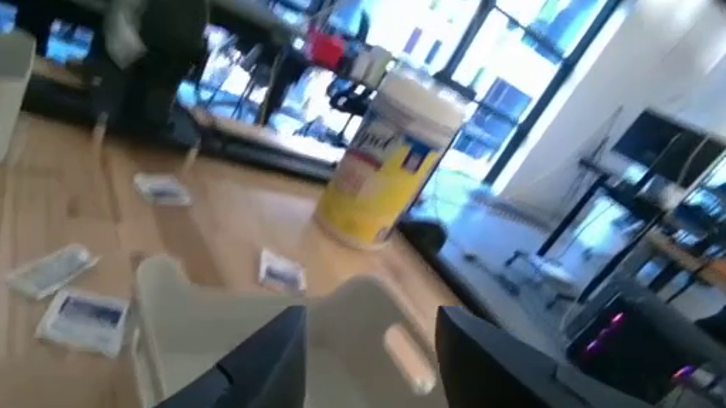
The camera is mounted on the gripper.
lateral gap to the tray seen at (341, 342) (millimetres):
left 6
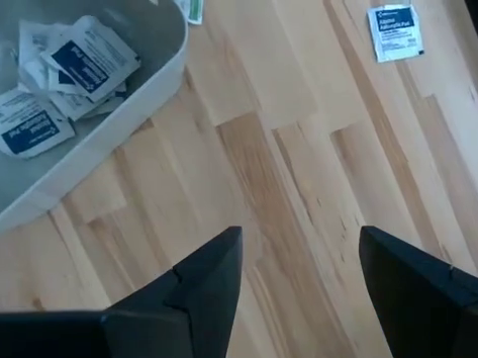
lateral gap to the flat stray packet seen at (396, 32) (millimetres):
right 103
